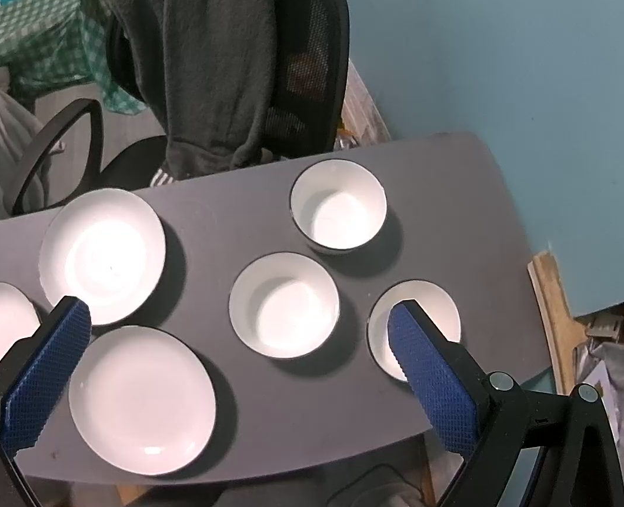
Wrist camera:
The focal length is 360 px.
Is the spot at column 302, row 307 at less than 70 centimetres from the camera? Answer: Yes
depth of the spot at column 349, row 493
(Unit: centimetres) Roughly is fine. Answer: Around 90 centimetres
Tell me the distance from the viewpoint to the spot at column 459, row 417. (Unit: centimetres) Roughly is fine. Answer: Around 8 centimetres
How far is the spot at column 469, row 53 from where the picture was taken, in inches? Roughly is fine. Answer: Around 18 inches
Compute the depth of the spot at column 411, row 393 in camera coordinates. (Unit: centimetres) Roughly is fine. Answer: Around 39 centimetres
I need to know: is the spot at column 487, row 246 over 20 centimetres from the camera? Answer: Yes
